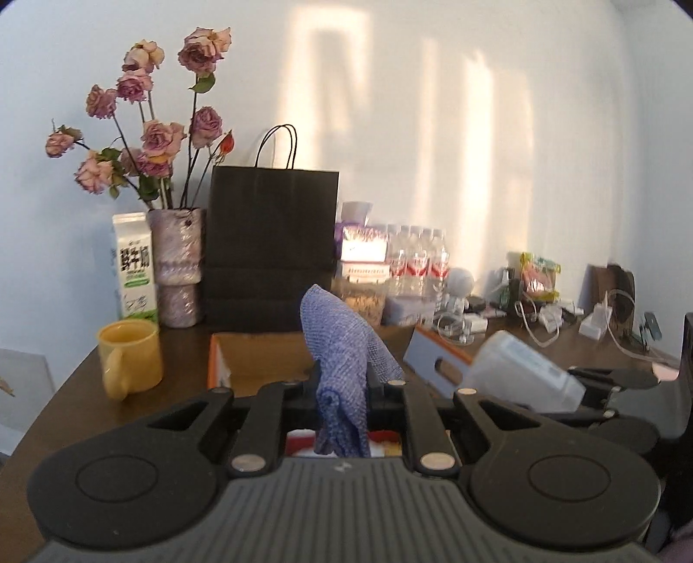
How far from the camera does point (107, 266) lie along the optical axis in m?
0.627

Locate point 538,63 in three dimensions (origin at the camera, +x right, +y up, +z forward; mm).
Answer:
(679, 791, 774)

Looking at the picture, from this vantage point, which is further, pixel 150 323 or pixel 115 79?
pixel 115 79

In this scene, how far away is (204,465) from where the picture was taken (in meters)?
0.055

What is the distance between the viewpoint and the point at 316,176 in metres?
0.602

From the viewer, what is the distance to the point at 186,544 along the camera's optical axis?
34 mm

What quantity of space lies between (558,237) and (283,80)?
39.53 inches

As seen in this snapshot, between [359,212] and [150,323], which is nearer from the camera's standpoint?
[150,323]

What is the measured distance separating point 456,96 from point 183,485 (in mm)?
961

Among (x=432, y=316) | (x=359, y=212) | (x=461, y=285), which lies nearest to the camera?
(x=359, y=212)

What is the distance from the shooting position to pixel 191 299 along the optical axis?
613 mm

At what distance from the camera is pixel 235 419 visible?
0.086m

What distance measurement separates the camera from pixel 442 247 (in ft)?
2.631

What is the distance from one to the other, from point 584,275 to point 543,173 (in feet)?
1.583

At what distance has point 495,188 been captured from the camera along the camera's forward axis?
0.841m

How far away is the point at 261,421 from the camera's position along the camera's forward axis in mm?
75

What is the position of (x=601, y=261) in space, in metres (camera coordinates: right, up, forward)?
(1.105, 0.118, 1.064)

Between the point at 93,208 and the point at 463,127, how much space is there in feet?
3.215

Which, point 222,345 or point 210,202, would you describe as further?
point 210,202

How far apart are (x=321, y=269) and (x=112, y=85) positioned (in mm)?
693

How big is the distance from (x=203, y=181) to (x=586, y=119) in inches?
53.61

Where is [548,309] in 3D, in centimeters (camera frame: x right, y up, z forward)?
(56.9, -5.6, 77.6)

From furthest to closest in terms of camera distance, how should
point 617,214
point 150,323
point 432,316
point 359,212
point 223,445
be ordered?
point 617,214 > point 432,316 > point 359,212 > point 150,323 > point 223,445
